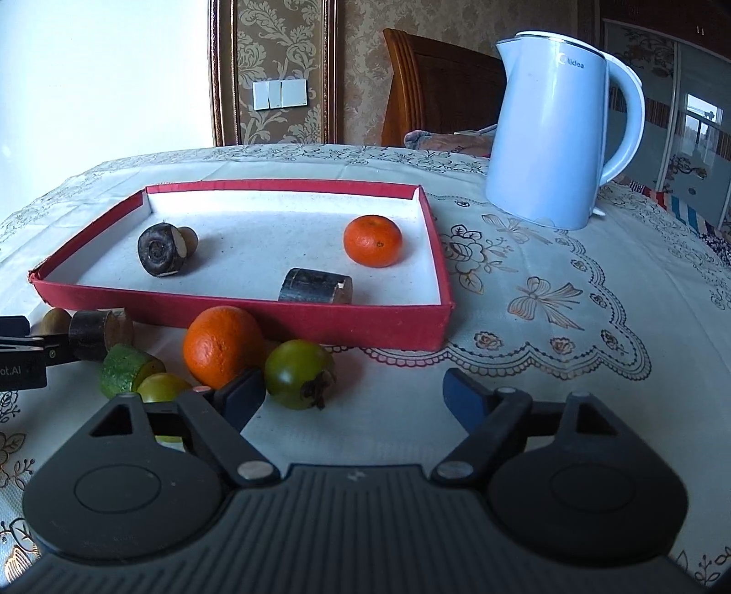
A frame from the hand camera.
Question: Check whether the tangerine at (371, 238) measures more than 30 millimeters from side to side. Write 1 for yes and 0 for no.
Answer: 1

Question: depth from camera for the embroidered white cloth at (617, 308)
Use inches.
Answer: 8.8 inches

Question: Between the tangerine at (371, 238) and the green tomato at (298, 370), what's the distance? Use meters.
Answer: 0.128 meters

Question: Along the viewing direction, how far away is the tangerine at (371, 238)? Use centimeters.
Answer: 24.4 centimeters

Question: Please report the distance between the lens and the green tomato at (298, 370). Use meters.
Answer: 0.144 meters

